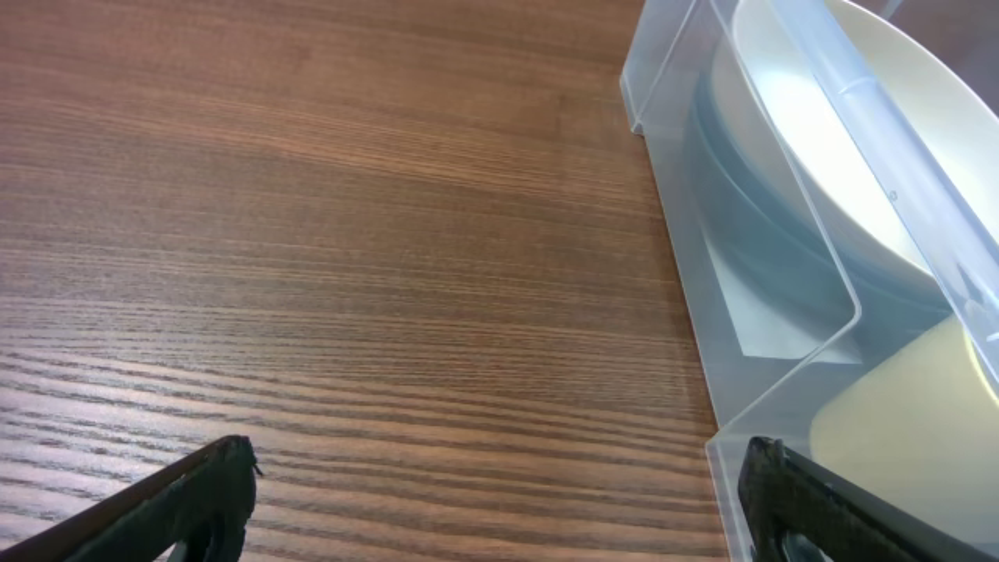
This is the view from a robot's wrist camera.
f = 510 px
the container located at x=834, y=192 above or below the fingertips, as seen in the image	Above
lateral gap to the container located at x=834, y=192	13.0cm right
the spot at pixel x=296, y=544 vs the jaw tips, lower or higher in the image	Lower
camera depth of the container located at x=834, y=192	19.5cm
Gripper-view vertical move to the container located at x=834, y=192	Up
